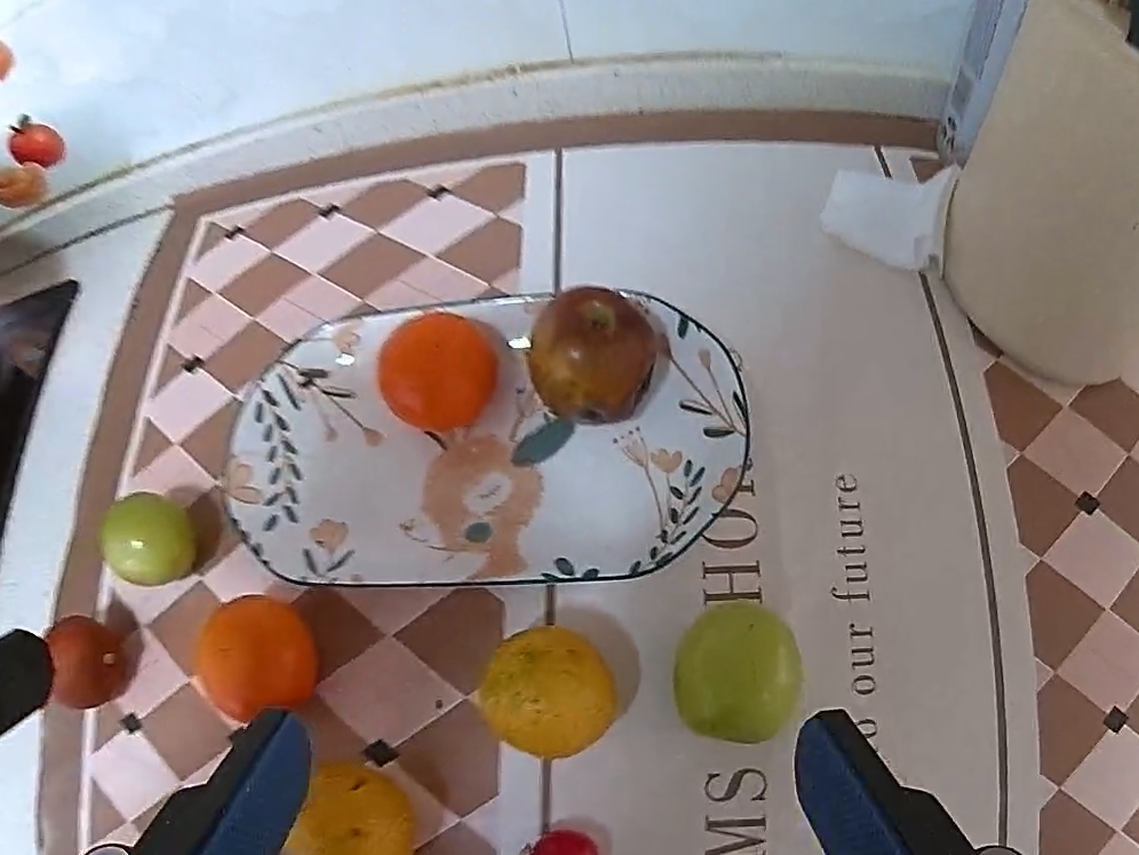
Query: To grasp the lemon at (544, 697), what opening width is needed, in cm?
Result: Around 5.6 cm across.
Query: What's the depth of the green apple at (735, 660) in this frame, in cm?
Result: 27.5 cm from the camera.
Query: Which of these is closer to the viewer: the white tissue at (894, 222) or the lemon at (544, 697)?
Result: The lemon is nearer the lens.
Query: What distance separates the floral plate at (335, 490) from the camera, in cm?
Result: That's 37.4 cm.
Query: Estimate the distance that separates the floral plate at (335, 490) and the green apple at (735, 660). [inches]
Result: About 9.0 in.
